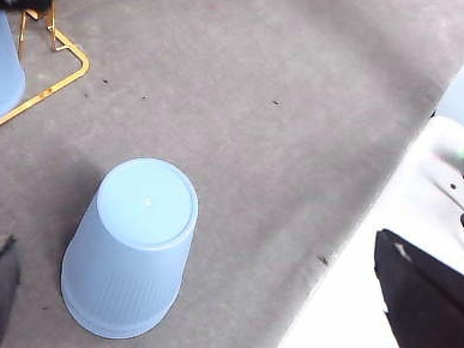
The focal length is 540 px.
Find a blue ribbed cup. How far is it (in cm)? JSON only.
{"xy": [126, 255], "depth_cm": 28.4}
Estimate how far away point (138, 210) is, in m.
0.288
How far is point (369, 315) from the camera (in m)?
0.431
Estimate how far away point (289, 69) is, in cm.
56.6
